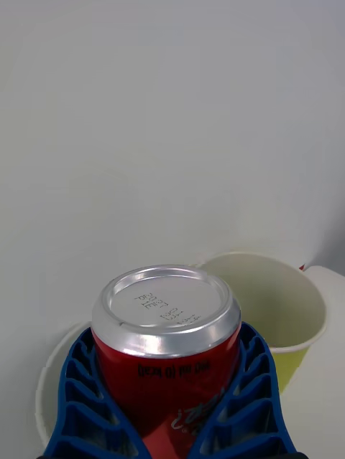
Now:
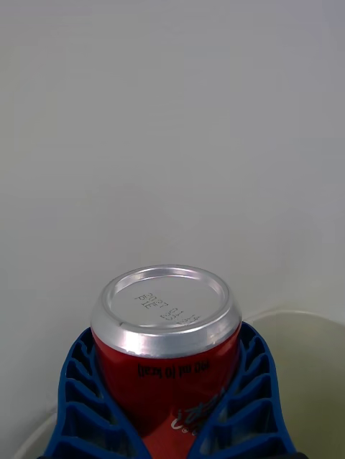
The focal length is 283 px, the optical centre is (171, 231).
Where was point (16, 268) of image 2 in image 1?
[35, 241]
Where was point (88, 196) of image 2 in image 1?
[74, 191]
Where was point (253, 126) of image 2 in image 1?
[185, 125]
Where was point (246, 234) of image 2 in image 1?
[190, 201]
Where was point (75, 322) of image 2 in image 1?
[76, 272]
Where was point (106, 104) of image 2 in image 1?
[79, 129]
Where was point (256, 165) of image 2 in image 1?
[191, 152]
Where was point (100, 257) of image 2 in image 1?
[87, 229]
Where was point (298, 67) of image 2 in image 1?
[215, 77]
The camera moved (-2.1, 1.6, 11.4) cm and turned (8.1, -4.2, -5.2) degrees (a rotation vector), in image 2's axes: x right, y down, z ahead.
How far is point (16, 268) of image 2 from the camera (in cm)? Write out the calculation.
Same point in image 1: (35, 241)
Lens distortion: small
Corrected for the turn = (35, 241) rotated by (-8.1, 4.2, 5.2) degrees = (56, 269)
Parallax in x = 56 - 16 = 40 px
Pixels from centre = 56 - 171 = -115 px
Depth = (focal length * move right - pixels from centre * move ahead) / parallax = (283 * (-2.1) - (-115) * 11.4) / 40 = (-594.3 - (-1311)) / 40 = 716.7 / 40 = 17.9 cm
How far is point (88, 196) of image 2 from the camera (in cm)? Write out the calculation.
Same point in image 1: (74, 191)
Lens distortion: small
Corrected for the turn = (74, 191) rotated by (-8.1, 4.2, 5.2) degrees = (100, 224)
Parallax in y = 224 - 196 = 28 px
Pixels from centre = 224 - 231 = -7 px
Depth = (focal length * move down - pixels from centre * move ahead) / parallax = (283 * 1.6 - (-7) * 11.4) / 28 = (452.8 - (-79.8)) / 28 = 532.6 / 28 = 19.0 cm
